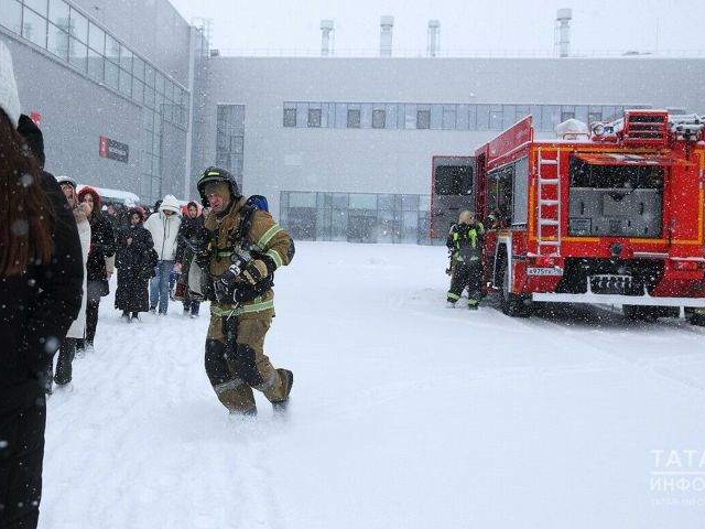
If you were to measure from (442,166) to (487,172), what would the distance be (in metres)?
1.23

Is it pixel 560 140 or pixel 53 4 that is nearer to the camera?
pixel 560 140

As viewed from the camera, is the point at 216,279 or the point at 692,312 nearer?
the point at 216,279

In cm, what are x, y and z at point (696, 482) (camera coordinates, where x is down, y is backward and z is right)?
(118, -373, 186)

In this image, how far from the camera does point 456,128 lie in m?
39.4

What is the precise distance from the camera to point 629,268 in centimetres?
951

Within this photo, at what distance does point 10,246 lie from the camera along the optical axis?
6.26ft

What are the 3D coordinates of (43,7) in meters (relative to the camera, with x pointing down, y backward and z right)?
(-7.91, -21.28, -9.50)

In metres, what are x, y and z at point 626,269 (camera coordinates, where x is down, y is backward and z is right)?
(0.07, -9.48, 3.76)

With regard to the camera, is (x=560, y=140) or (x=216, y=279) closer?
(x=216, y=279)

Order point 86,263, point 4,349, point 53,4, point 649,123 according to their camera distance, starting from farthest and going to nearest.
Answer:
point 53,4 > point 649,123 > point 86,263 > point 4,349

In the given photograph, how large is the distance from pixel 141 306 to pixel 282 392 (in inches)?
200

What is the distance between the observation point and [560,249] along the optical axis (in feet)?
30.8

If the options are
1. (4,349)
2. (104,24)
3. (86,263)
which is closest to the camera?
(4,349)

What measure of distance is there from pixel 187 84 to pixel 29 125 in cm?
3838

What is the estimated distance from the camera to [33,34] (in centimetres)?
2091

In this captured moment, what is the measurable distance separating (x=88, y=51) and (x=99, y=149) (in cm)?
353

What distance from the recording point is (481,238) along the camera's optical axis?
1202cm

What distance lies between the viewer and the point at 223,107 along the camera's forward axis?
40869mm

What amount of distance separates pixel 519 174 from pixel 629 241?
6.26 feet

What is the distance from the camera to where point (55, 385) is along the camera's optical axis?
537 centimetres

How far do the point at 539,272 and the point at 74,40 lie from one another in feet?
66.8

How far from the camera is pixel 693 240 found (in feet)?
30.2
